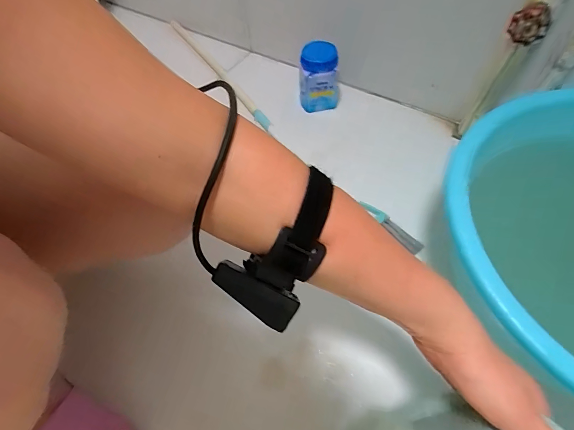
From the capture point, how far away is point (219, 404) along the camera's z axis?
0.43 m

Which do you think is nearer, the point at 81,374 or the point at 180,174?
the point at 180,174

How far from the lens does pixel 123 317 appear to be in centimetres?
43.4

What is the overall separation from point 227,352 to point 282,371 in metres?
0.08

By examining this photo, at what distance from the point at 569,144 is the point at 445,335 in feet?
1.32

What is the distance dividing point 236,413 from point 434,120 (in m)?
0.65

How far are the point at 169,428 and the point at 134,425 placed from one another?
44 millimetres

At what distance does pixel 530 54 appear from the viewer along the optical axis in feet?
1.66

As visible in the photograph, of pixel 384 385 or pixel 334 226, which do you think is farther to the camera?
pixel 384 385

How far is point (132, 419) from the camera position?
0.41 metres

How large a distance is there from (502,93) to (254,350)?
589mm

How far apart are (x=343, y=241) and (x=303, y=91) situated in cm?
55.3

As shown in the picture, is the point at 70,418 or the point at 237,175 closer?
the point at 237,175

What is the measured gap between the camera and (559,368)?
0.955 ft

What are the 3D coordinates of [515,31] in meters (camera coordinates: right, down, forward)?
(0.302, -0.242, 0.443)

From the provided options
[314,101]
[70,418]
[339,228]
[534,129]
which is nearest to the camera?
[339,228]

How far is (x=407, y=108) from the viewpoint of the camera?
717 mm

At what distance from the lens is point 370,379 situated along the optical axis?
442 mm

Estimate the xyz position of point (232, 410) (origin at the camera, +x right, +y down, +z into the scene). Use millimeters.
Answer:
(-73, 261, 434)

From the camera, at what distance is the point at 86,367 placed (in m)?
0.41

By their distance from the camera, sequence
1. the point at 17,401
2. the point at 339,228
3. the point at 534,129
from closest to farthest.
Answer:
the point at 17,401
the point at 339,228
the point at 534,129

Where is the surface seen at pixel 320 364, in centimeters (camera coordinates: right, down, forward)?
(4.7, 20.8, 45.5)

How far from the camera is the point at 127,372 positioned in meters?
0.43
